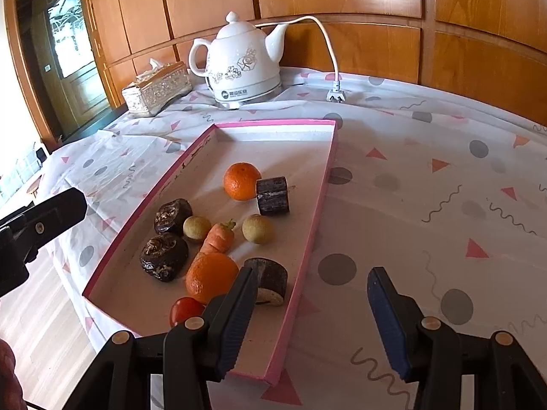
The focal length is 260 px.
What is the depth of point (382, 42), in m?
0.420
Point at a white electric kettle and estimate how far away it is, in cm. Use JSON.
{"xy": [243, 58], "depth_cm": 42.0}
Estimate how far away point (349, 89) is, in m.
0.487
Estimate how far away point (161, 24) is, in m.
0.624
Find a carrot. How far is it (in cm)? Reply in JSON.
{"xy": [219, 238], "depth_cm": 20.8}
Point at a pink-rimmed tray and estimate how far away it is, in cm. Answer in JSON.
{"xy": [292, 148], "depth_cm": 33.4}
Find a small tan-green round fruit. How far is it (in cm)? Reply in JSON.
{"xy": [257, 229], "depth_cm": 21.3}
